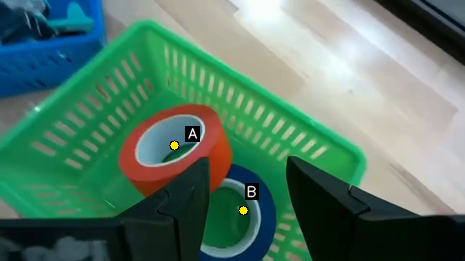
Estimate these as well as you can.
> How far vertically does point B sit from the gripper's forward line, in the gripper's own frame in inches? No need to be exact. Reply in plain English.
I'd say 2 inches down.
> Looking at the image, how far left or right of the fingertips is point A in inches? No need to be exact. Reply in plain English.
2 inches to the left.
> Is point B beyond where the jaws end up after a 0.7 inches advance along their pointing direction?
yes
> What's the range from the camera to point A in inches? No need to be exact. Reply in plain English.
6 inches from the camera.
